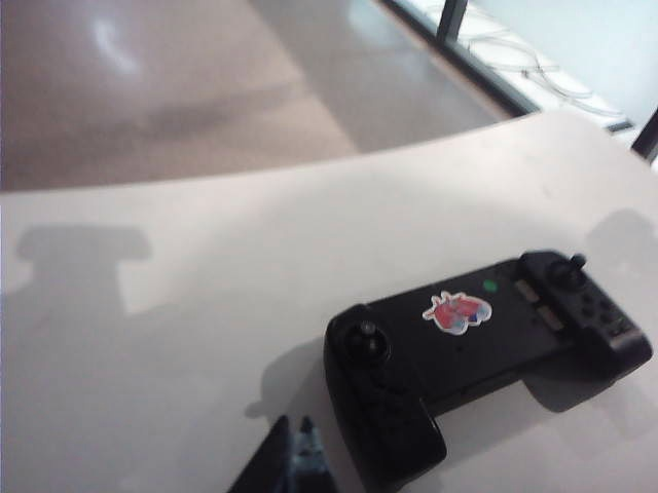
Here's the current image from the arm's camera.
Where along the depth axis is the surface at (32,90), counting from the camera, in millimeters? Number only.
1643
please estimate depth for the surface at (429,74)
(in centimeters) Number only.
205.8
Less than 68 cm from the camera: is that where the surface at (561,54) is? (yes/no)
No.
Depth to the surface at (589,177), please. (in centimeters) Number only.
50.3
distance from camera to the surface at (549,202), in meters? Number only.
0.467
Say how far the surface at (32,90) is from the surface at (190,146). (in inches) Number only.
25.0
